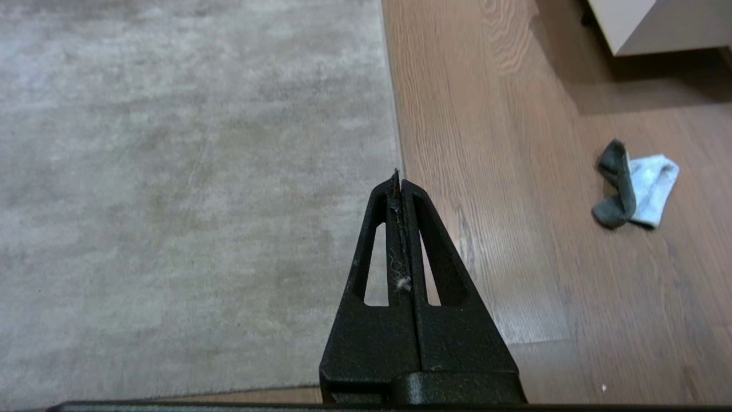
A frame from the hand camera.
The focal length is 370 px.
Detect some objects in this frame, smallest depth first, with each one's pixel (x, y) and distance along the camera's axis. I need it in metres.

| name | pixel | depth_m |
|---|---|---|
| white cabinet | [628, 27] | 0.726 |
| gray rug | [185, 186] | 0.801 |

